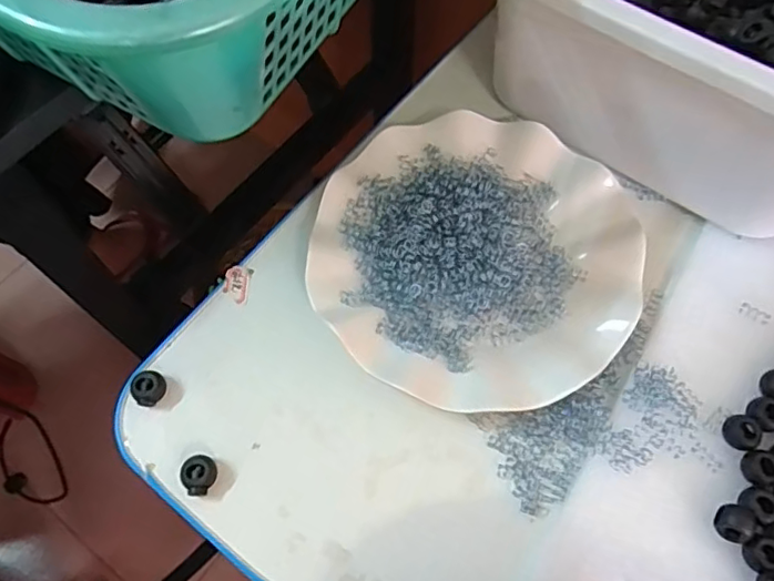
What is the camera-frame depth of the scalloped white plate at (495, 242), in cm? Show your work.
Edges: (306, 259), (646, 259)
Real size across the view ≈ 19.7 cm
Size in pixels = 646 - 306 = 340 px
Focal length ≈ 620 px
Distance from the camera = focal length * real size / size in pixels = 620 * 19.7 / 340 = 35.9 cm
